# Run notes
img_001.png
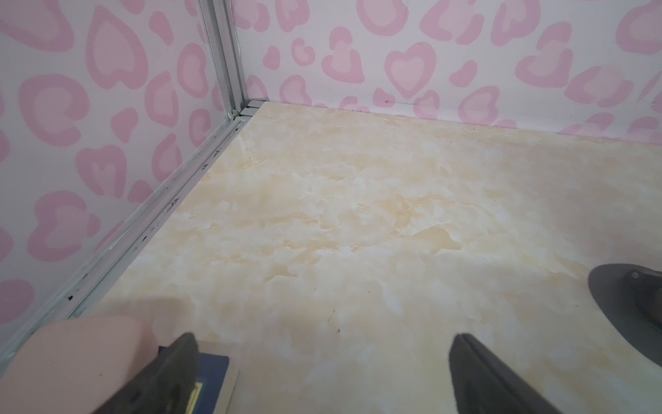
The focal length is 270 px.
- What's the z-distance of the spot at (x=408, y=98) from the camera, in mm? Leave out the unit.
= 428
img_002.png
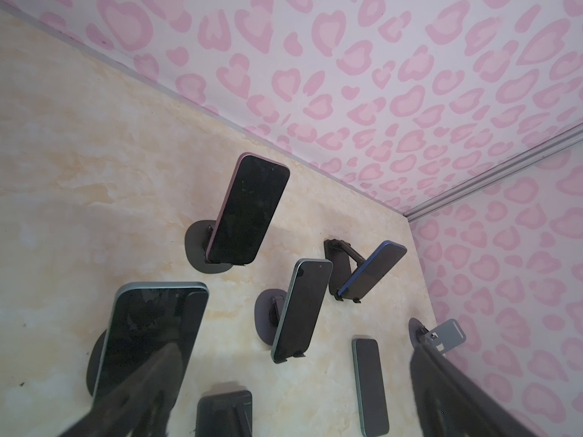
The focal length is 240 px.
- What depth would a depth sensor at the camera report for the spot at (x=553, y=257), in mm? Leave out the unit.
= 592
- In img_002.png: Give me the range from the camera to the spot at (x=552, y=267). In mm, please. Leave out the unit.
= 588
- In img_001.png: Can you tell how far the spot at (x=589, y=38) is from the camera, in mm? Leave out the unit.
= 336
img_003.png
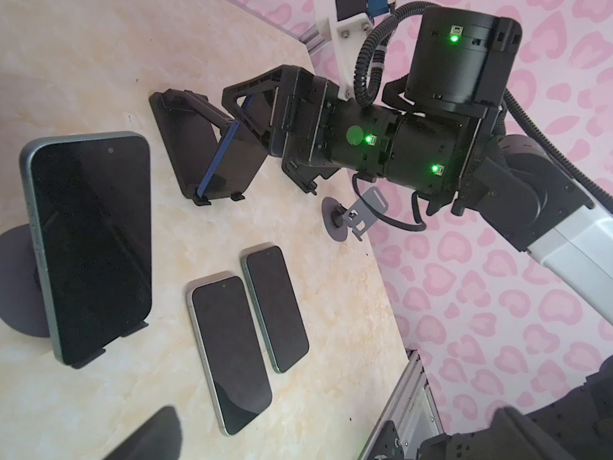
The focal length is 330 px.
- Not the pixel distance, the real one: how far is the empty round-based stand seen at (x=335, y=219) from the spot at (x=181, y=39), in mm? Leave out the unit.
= 348
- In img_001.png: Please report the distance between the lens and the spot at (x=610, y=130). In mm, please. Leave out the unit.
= 398
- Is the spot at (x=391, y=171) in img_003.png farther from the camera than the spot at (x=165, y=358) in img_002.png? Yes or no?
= Yes
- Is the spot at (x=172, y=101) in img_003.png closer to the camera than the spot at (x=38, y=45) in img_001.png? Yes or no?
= No
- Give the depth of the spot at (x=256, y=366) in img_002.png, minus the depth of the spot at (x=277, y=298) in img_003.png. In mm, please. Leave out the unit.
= -78
